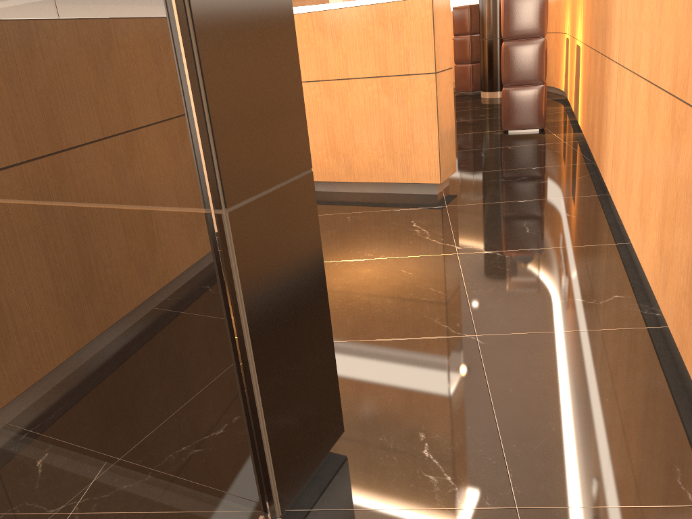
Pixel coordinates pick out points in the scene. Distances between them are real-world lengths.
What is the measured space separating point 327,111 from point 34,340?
13.9 ft

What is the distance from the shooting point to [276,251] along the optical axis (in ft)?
5.03

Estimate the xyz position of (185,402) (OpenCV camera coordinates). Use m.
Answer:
(-0.33, 0.30, 1.24)

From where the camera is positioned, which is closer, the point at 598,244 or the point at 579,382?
the point at 579,382

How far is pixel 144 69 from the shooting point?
110cm

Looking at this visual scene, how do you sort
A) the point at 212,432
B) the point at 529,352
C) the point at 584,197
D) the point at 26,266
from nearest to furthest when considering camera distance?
the point at 26,266 < the point at 212,432 < the point at 529,352 < the point at 584,197

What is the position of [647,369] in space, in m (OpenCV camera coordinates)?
(1.12, 0.41, 2.22)

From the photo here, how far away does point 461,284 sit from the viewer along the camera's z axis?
3.10 m

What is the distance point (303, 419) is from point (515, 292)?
1581 millimetres

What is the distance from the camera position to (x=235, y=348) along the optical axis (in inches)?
57.1

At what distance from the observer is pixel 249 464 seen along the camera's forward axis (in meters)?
1.53

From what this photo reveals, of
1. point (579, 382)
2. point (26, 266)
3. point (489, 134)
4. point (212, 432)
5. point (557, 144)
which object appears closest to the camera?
point (26, 266)

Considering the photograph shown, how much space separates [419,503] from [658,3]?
7.33 feet

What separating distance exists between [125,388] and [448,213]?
3449 mm

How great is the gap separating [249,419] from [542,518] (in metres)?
0.84

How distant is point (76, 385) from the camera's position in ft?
3.08

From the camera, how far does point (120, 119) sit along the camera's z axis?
3.40ft

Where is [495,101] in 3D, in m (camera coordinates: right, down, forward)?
(2.39, -2.52, 9.58)

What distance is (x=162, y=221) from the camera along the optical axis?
1158 mm

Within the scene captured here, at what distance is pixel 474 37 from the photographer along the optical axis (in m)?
10.5

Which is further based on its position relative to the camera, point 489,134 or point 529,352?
point 489,134

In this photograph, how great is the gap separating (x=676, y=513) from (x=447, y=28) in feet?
12.5

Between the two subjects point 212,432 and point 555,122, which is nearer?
point 212,432
